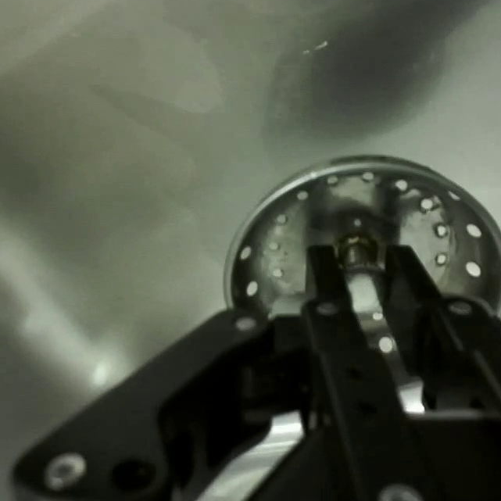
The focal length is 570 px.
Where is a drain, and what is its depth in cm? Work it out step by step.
Pixel: (366, 202)
Endpoints: (238, 234), (500, 235)
Apparent span = sqrt((500 - 238)^2 + (235 - 234)^2) = 262 px
Actual span ≈ 7.5 cm
Distance = focal length * actual span / apparent span = 570 * 7.5 / 262 = 16.3 cm
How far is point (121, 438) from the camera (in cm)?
8.8
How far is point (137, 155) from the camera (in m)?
0.253
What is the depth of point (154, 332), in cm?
31.5
